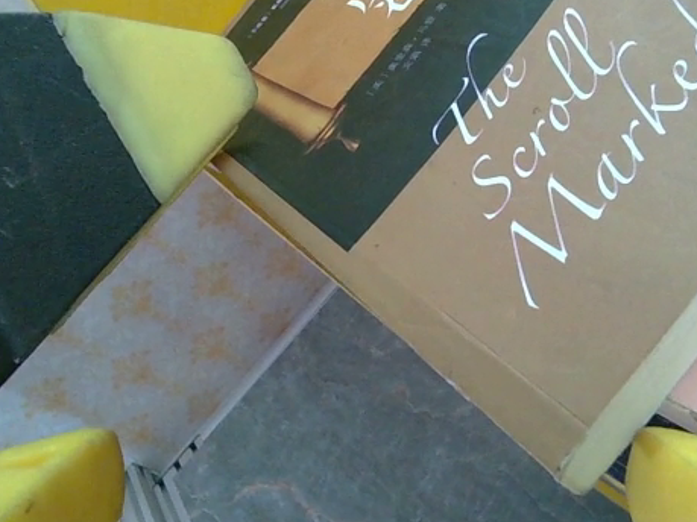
Operator: In this picture, how far from the camera is the spot at pixel <524, 283>?
Robot: 3.9 inches.
Operator: How far does the spot at pixel <135, 371> lie from the point of view of this shot?
Robot: 28.6 inches.
Operator: Measure the spot at pixel <485, 93> to the spot at pixel <524, 283>, straight line.
Robot: 1.9 inches.
Operator: Tell me the distance between the spot at pixel <339, 267> and the spot at pixel <135, 371>.
Robot: 26.1 inches.
